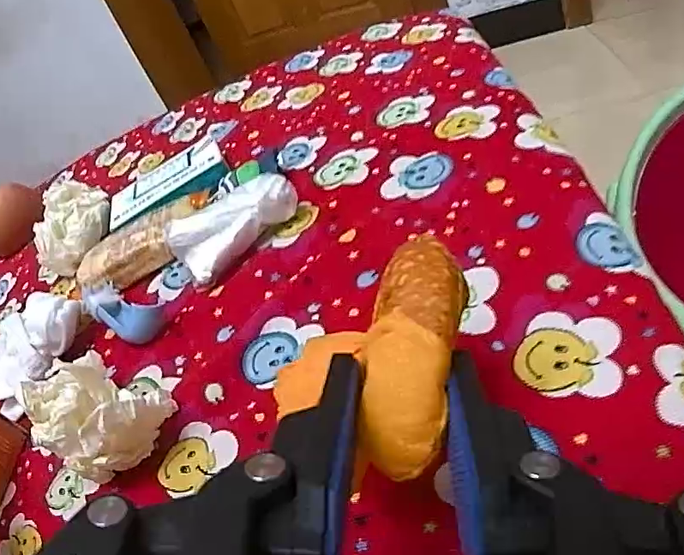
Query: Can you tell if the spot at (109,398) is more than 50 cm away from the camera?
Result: No.
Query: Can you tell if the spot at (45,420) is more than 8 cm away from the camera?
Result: Yes.
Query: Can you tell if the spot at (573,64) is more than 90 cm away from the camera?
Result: Yes.
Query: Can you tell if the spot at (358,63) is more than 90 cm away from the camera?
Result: No.
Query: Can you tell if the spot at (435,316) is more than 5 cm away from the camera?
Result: Yes.
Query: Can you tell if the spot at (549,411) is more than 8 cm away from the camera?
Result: Yes.
